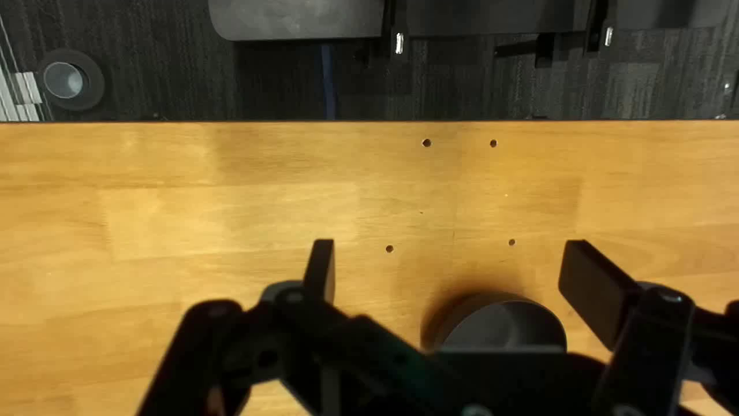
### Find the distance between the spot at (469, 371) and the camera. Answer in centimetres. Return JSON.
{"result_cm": 8.8}

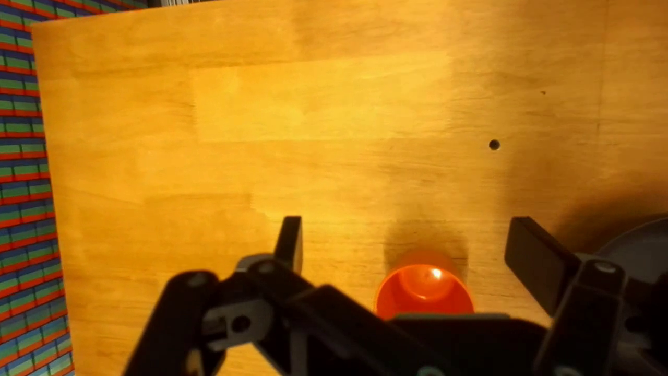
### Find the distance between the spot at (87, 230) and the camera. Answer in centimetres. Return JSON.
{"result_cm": 48.4}

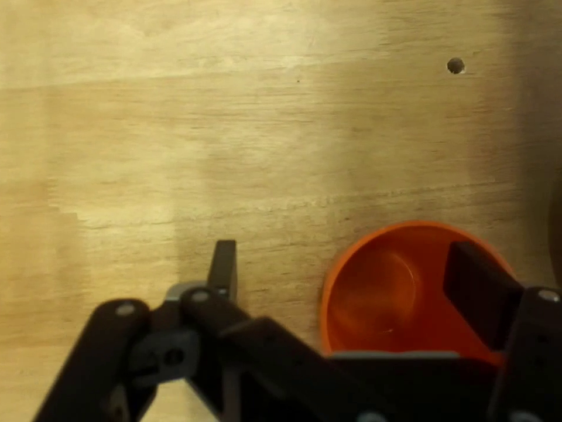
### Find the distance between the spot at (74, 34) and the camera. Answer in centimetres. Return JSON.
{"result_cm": 25.6}

